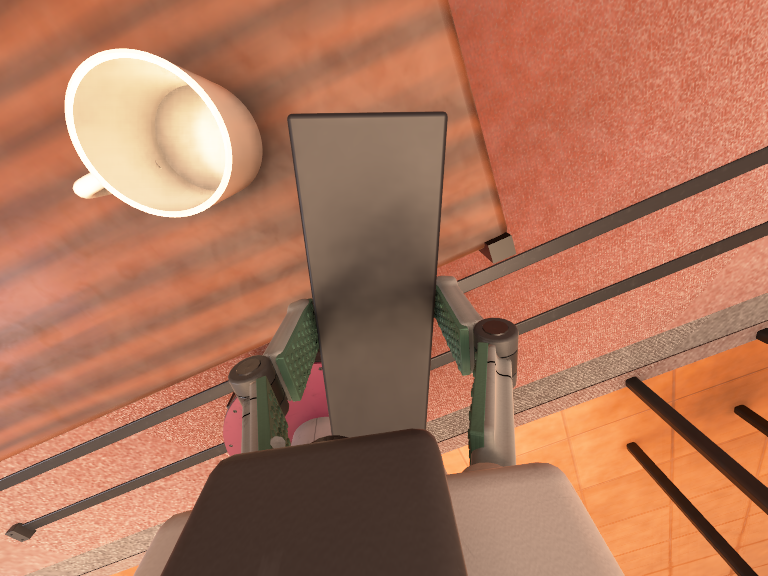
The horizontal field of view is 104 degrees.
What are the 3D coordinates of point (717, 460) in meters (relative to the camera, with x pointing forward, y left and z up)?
(0.783, -0.875, -0.453)

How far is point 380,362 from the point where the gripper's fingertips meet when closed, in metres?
0.026

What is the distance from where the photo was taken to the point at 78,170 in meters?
0.252

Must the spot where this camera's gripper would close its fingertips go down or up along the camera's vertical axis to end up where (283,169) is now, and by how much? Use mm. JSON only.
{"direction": "up", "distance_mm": 120}

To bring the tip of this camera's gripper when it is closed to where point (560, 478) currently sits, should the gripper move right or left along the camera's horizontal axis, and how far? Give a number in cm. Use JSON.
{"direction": "right", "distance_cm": 3.5}

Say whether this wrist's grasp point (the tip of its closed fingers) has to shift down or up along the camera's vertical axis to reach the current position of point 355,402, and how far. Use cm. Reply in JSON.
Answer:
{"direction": "down", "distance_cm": 5.2}

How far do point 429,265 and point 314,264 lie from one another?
5.2cm

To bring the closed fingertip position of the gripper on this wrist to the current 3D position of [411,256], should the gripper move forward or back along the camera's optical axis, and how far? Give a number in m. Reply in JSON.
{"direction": "back", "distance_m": 0.023}

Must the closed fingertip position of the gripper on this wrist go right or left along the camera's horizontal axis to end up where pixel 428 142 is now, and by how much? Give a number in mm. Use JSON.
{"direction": "right", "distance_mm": 22}

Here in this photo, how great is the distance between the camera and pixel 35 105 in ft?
0.754

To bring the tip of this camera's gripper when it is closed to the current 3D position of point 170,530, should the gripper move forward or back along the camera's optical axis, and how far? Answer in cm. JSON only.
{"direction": "back", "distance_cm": 10.4}

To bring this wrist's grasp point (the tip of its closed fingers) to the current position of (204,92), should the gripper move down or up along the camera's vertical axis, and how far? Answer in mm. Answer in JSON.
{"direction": "up", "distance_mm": 126}

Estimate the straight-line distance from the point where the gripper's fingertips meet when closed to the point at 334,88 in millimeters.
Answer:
198

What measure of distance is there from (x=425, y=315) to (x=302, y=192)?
0.263 ft

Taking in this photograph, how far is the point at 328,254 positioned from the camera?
0.133 metres

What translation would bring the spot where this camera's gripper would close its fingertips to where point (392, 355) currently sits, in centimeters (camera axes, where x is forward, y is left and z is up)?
(0.2, -0.9, -2.1)

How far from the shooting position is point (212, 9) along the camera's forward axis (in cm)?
21.4

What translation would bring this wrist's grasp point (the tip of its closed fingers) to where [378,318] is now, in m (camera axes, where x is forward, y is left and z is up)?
(-0.009, -0.002, 0.000)

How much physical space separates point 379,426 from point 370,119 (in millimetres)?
165

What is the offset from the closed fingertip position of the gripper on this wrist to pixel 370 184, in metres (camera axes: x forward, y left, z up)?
(-0.038, 0.001, 0.056)
